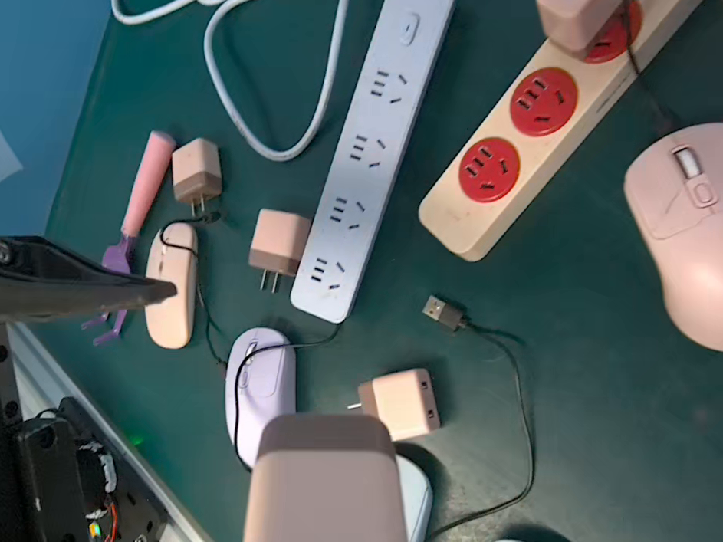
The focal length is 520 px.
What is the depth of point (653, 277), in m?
0.291
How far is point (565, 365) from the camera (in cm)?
31.2
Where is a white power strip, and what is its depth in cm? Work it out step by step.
Location: (409, 34)
Endpoints: (342, 131), (403, 152)
Span in pixels = √((403 - 342)² + (152 - 131)²) = 65 px
Physical span ≈ 4.5 cm
Distance = focal length · physical span / span in pixels = 520 · 4.5 / 65 = 36.0 cm
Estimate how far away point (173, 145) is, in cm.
50.5
